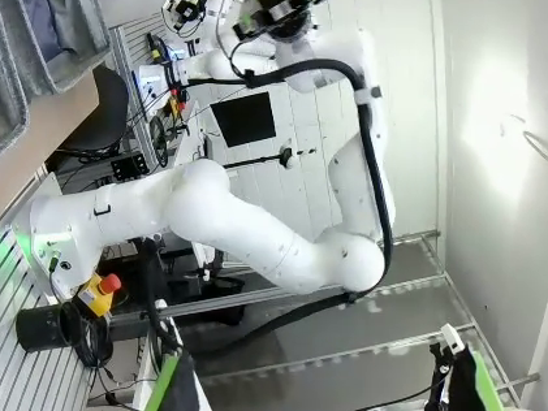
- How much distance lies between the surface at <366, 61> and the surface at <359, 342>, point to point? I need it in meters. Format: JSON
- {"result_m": 2.80}
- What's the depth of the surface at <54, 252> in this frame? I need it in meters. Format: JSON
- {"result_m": 0.84}
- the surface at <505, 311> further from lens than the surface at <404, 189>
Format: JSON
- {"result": false}
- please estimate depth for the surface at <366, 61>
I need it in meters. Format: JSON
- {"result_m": 0.83}
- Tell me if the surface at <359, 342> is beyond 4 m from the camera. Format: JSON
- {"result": false}
